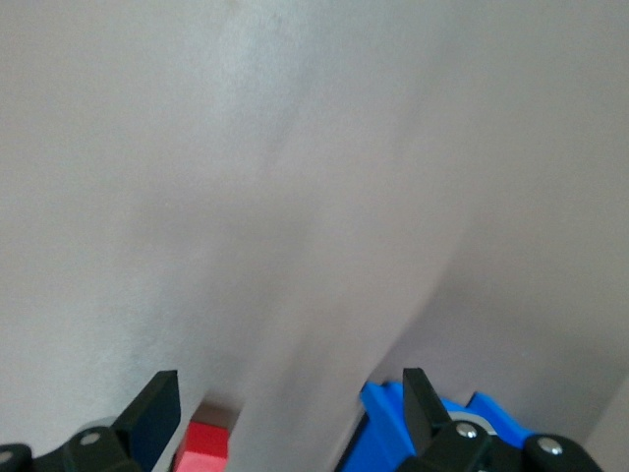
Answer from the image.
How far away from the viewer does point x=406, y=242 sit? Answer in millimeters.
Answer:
about 329 millimeters
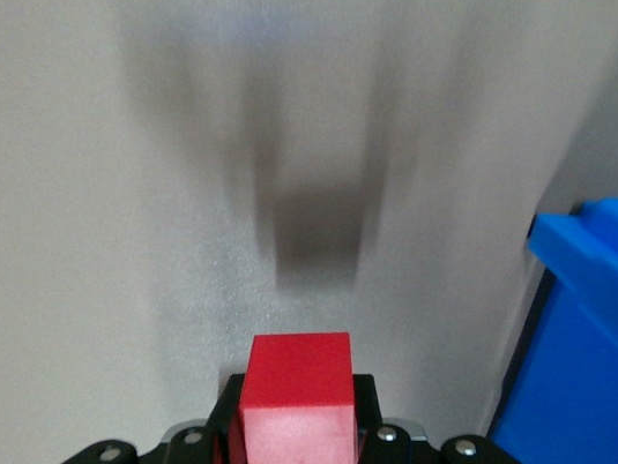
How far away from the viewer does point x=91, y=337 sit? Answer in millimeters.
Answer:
about 211 millimeters
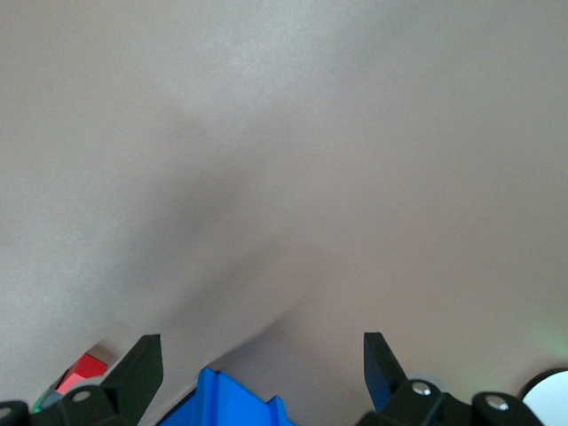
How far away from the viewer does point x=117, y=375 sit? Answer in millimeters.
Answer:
about 116 millimeters
